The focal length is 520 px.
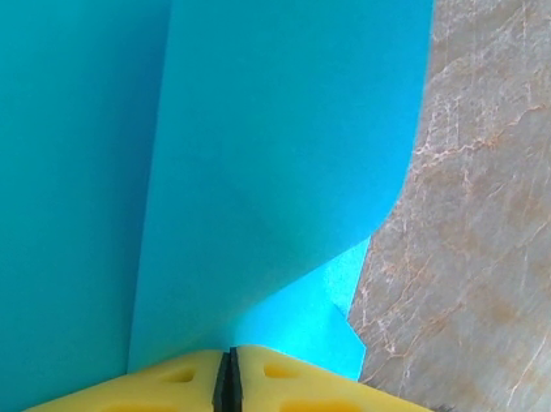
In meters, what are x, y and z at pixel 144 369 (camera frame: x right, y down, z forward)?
(-0.020, 0.025, 0.079)

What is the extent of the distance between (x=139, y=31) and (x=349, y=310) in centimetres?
8.2

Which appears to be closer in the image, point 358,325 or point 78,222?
point 78,222

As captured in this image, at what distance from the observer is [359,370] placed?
13.1 centimetres

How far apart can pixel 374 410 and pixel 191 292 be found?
3.1 cm

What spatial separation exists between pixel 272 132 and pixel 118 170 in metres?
0.023

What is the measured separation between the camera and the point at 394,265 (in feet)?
0.421

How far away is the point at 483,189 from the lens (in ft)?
0.493

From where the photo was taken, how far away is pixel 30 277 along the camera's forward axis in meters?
0.061

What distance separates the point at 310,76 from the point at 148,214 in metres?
0.030

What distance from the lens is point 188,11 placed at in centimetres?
5.9

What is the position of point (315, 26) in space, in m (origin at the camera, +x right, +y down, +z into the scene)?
(0.005, -0.025, 0.070)

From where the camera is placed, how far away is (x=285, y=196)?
8.3cm

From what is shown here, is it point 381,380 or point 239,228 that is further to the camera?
point 381,380

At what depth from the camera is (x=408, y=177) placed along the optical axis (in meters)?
0.118

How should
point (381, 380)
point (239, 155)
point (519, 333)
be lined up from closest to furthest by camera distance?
point (239, 155), point (381, 380), point (519, 333)

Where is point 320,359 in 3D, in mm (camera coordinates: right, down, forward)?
(10, 33, 116)

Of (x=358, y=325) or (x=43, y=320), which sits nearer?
(x=43, y=320)

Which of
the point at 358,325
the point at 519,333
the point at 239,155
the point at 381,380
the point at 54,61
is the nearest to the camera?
the point at 54,61

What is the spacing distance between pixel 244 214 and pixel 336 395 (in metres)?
0.029

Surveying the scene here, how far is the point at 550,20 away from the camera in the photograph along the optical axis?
142mm

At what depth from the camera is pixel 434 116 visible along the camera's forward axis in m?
0.117

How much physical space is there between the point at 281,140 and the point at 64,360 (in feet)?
0.143
